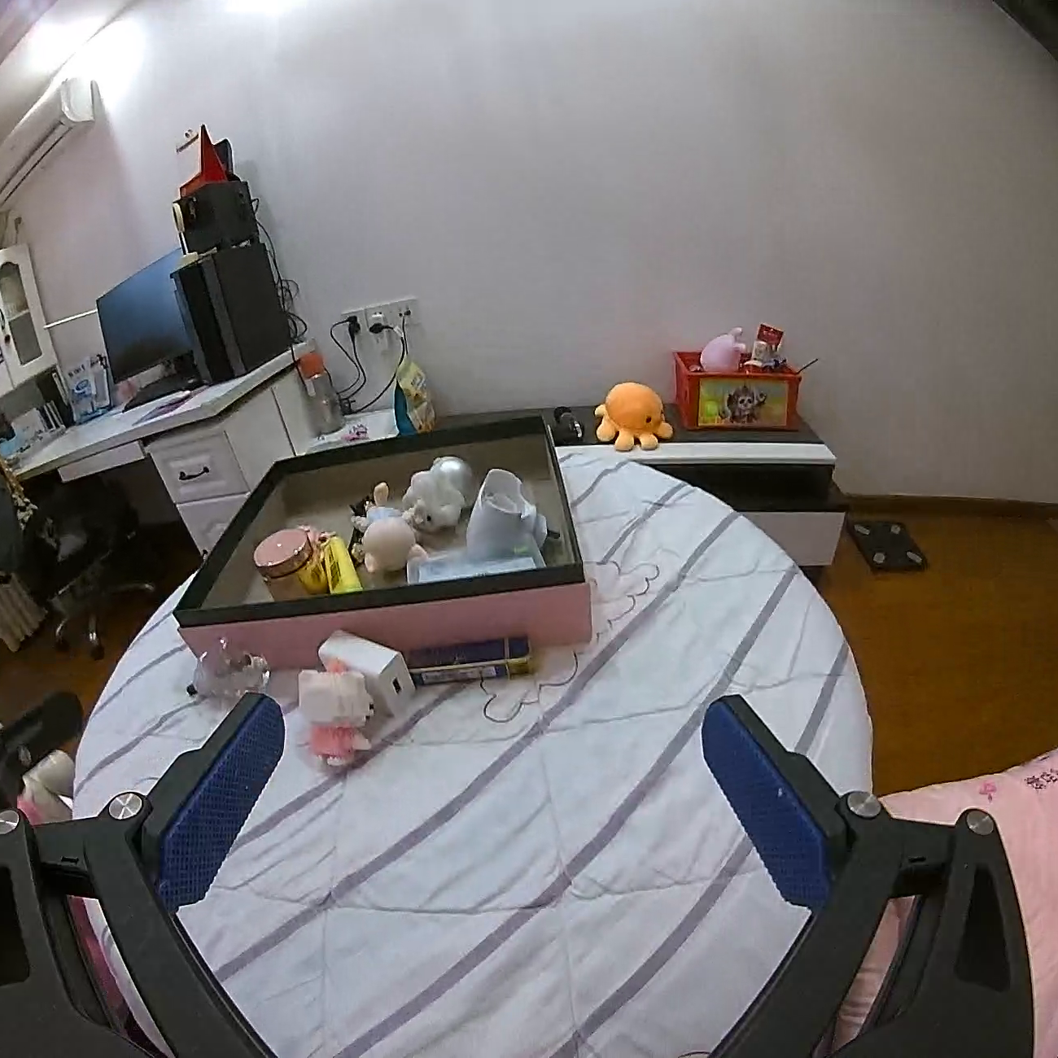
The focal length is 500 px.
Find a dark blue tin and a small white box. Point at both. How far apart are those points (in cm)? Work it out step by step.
Dark blue tin: pixel (471, 657), depth ≈ 29.5 cm
Small white box: pixel (373, 664), depth ≈ 27.0 cm
Offset in the image plane ≈ 5.3 cm
Depth offset = 29.5 - 27.0 = 2.5 cm
Distance = √(offset in the image plane² + depth offset²) = √(5.3² + 2.5²) = 5.9 cm
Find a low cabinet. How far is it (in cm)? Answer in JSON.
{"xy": [744, 456], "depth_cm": 107.6}
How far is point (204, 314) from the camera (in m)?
1.088
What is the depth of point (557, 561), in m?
0.365
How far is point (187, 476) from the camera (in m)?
1.167
